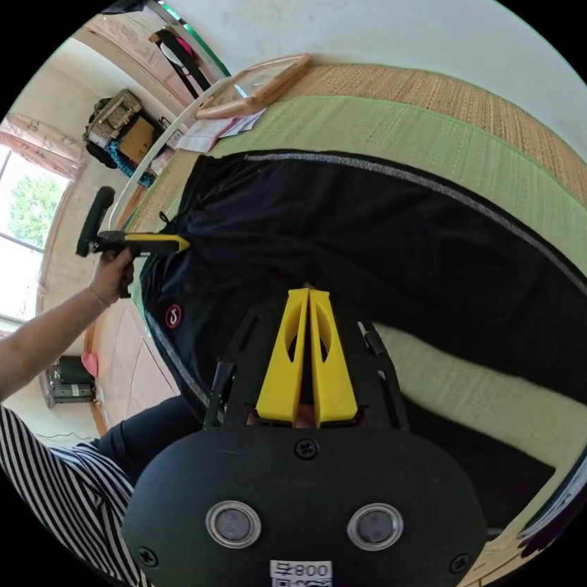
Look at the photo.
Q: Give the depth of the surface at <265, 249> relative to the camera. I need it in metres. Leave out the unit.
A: 0.275
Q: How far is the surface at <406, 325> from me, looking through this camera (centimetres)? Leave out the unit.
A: 19.2
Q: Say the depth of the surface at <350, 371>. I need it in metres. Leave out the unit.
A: 0.071
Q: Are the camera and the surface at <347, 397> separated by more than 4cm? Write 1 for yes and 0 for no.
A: 1
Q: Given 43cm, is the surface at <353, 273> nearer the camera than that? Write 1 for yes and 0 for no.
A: 1
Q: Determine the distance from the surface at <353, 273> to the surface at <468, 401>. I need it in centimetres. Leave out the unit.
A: 20.7
